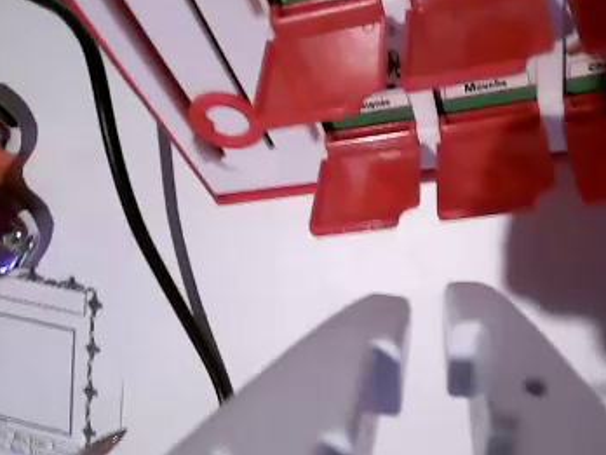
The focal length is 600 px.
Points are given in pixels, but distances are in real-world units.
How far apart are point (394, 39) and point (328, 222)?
45mm

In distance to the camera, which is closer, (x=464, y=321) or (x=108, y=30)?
(x=464, y=321)

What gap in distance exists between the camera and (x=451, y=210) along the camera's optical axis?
0.137m

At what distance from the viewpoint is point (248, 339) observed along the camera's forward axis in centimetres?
20.4

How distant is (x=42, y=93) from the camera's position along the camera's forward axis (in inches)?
8.44

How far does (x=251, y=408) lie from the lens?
77 mm

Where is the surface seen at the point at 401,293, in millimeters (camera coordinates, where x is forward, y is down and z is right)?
(184, 21, 30)

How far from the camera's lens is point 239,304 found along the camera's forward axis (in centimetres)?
20.3

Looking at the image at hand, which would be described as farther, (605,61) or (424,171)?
(424,171)

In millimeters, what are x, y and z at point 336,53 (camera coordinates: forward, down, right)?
(125, -36, 7)

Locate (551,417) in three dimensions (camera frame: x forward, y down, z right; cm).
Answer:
(6.9, 2.3, 3.0)

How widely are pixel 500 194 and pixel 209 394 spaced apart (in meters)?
0.127

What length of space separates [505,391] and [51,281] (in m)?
0.189

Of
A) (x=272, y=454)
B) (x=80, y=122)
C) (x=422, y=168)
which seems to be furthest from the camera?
(x=80, y=122)

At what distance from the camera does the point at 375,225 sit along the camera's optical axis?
14.1 cm

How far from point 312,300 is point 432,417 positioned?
0.054m

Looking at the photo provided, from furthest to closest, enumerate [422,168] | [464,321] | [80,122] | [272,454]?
[80,122], [422,168], [464,321], [272,454]

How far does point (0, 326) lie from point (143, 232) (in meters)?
0.083

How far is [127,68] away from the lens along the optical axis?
15.1cm

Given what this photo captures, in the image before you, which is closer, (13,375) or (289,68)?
(289,68)

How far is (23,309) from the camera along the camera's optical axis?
0.757 feet

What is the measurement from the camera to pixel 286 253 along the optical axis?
7.66 inches

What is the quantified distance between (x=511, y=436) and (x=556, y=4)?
9.0 centimetres
